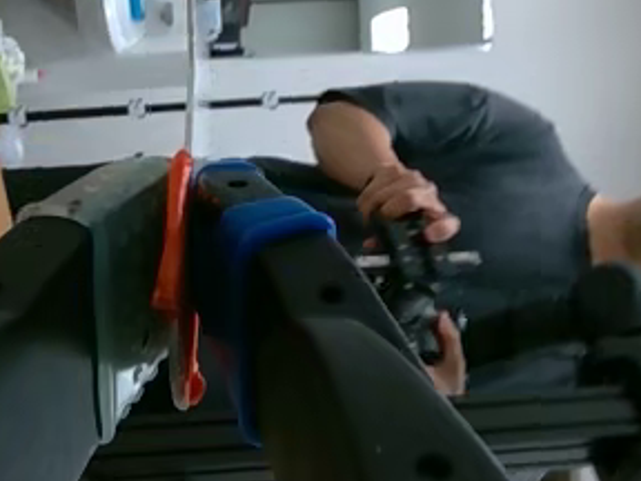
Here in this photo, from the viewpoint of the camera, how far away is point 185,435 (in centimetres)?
89.6

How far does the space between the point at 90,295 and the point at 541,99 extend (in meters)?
2.772

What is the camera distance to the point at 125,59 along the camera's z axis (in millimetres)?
2328

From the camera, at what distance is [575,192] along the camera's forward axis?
121.5 cm

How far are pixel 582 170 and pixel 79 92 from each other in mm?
1564

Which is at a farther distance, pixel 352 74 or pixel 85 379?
pixel 352 74

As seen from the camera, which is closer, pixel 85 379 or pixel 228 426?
pixel 85 379

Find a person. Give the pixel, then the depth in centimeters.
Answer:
[524,201], 117.7 centimeters

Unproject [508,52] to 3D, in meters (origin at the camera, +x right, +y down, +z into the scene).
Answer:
(0.581, -0.587, 2.703)

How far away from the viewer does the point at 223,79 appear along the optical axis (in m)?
2.691

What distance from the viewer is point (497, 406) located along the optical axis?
3.079 ft

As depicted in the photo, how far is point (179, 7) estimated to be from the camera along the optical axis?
2.529m

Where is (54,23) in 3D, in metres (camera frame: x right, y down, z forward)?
(-0.737, -0.601, 2.333)

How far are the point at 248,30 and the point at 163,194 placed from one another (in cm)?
277.0

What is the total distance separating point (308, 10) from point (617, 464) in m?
2.140

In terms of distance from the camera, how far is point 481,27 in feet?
9.145

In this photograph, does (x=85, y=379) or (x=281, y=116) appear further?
(x=281, y=116)

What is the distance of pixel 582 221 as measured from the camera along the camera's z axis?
120.4 centimetres
